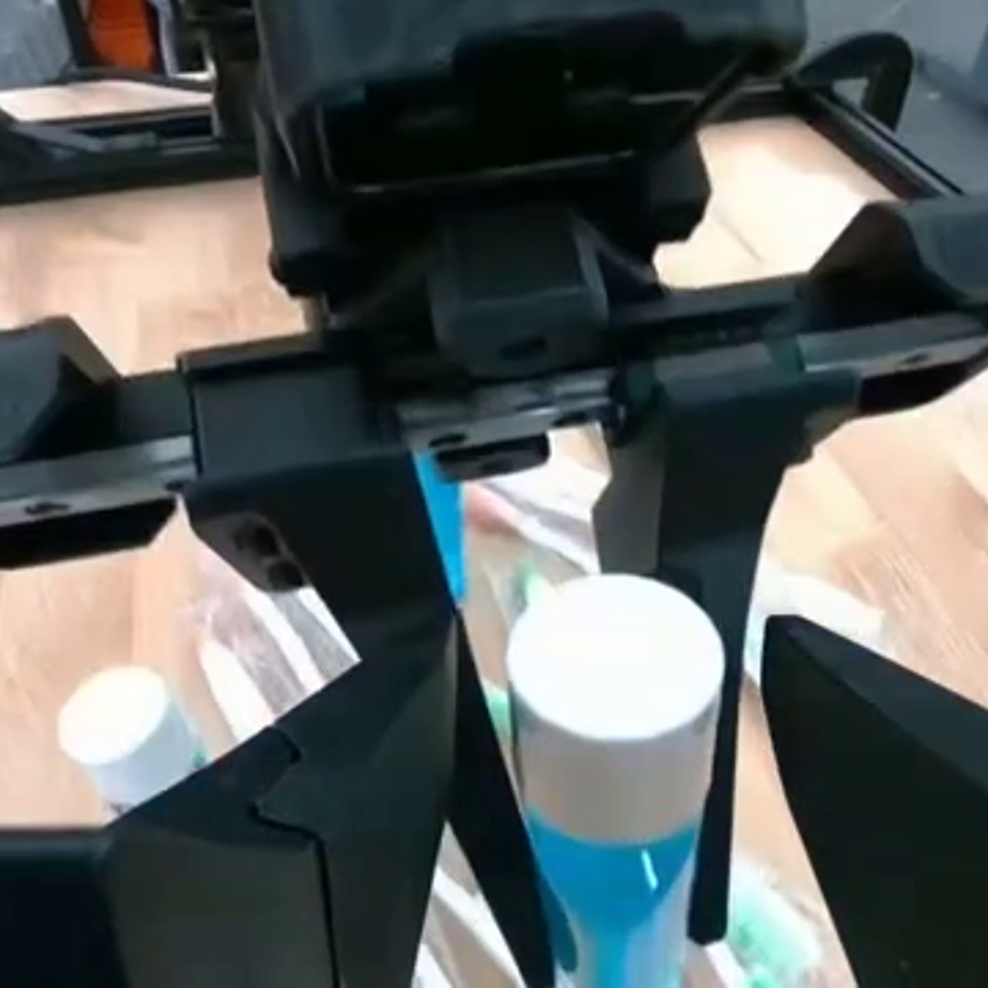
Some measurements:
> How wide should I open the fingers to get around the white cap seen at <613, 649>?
2.1 cm
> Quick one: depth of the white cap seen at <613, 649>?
9.7 cm
